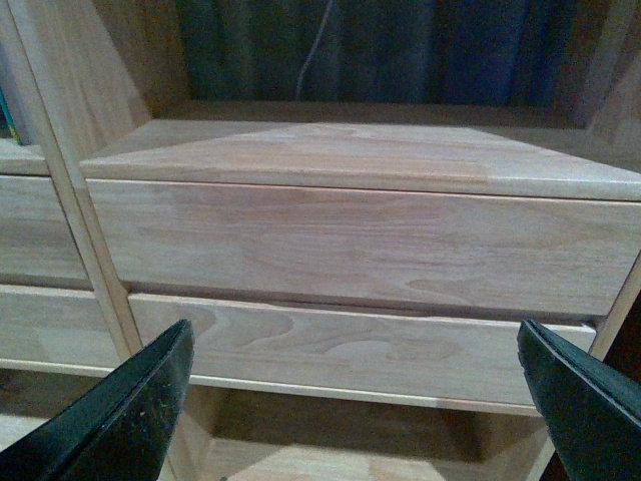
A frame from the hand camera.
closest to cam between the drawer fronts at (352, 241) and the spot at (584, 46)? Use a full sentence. Of the drawer fronts at (352, 241) and the spot at (584, 46), the camera is closer to the drawer fronts at (352, 241).
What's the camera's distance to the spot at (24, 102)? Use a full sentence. The camera is separated from the spot at (24, 102) by 14.7in.
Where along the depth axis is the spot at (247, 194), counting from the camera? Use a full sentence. The range from the camera to the spot at (247, 194) is 15.5in.
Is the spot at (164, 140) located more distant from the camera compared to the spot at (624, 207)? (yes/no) yes
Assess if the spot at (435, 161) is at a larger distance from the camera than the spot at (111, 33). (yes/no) no
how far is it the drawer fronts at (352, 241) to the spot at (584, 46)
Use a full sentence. Taking depth into account, the drawer fronts at (352, 241) and the spot at (584, 46) are 15.9in apart.
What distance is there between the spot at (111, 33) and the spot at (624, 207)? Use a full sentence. The spot at (624, 207) lies at a distance from the spot at (111, 33) of about 22.1in.
